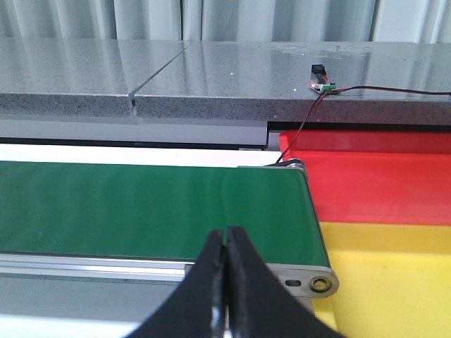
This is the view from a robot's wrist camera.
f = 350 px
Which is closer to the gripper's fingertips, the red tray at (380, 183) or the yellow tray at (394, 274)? The yellow tray.
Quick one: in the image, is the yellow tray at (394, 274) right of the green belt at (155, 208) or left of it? Right.
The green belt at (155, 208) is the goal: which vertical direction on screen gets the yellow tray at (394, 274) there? Up.
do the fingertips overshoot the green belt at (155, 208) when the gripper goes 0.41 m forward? Yes.
